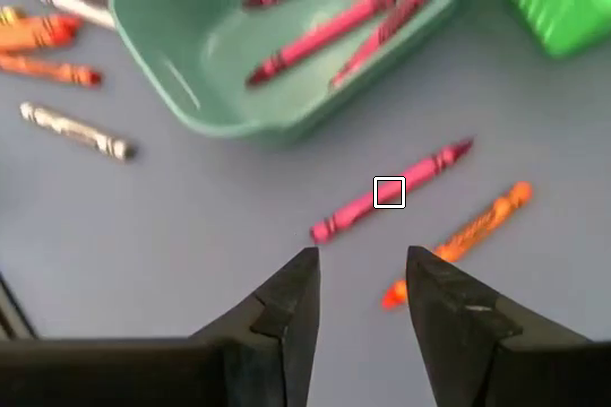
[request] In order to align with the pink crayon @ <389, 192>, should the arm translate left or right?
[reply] right
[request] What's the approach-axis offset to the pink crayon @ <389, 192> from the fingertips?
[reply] 7.9 cm
